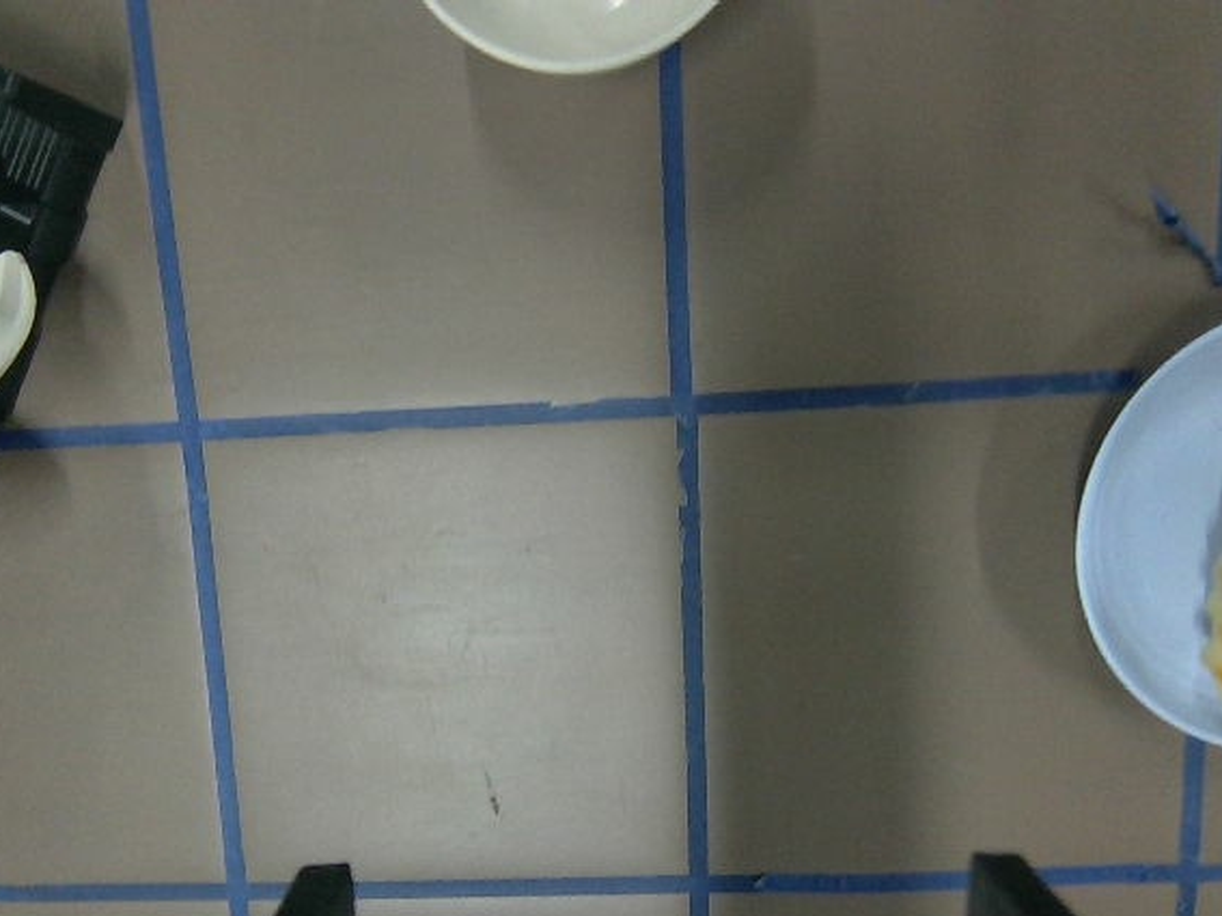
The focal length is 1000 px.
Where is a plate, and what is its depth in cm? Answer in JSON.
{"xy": [1177, 468], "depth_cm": 45.5}
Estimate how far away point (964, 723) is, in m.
0.485
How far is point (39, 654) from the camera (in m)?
0.508
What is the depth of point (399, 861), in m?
0.515
